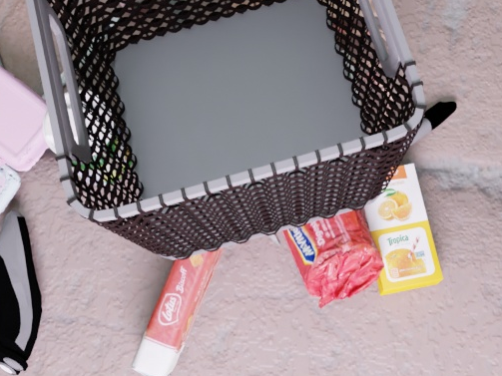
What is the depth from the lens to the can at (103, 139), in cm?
90.2
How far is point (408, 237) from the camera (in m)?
0.882
